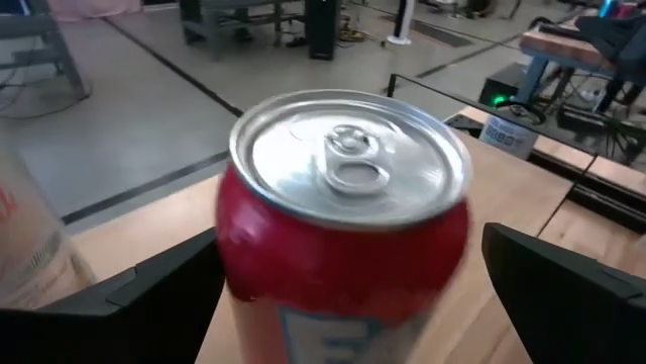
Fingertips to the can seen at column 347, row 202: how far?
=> I'd put it at 4.6 cm.
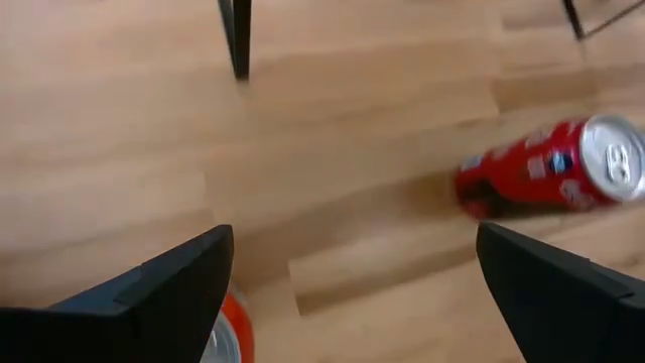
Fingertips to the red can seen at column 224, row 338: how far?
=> I'd put it at 6.8 cm.
